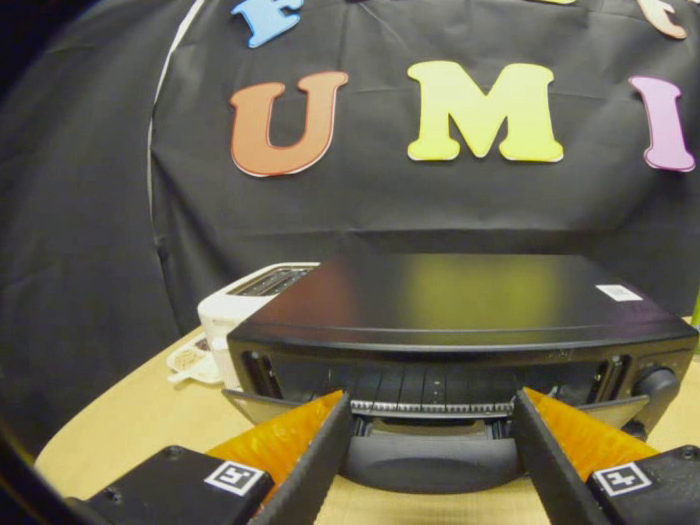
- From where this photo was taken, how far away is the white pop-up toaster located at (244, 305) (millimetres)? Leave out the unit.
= 351
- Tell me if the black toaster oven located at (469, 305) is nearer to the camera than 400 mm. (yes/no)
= yes
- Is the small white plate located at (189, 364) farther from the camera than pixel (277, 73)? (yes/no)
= no
